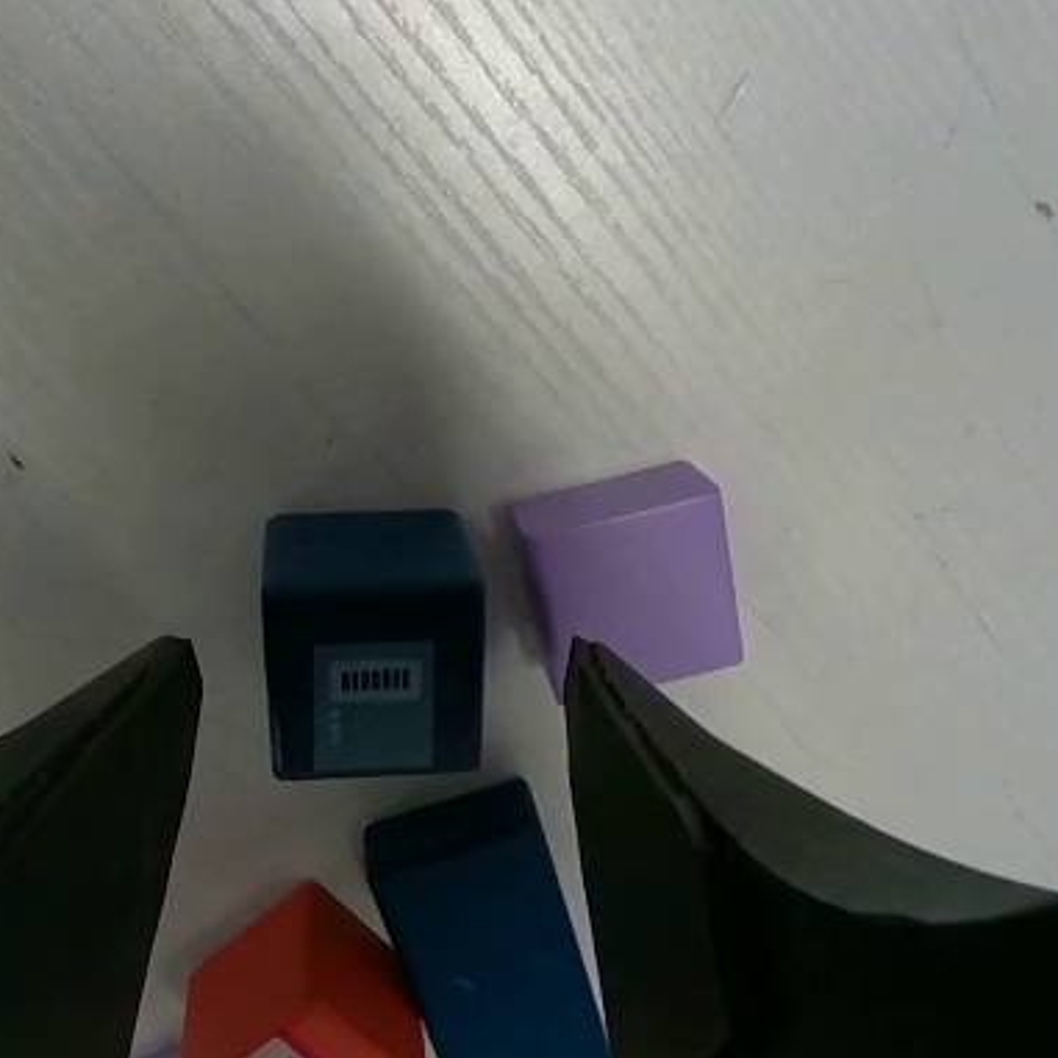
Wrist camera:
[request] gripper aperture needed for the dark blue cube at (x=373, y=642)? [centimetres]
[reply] About 2.9 cm
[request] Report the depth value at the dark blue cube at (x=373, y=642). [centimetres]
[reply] About 14.3 cm
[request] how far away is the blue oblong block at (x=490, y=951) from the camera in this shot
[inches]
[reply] About 7.2 in
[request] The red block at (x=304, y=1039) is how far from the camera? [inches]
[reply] About 6.5 in
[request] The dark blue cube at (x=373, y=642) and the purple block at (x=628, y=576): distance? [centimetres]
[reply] About 4.2 cm
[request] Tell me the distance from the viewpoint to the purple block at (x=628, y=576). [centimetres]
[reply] About 16.1 cm
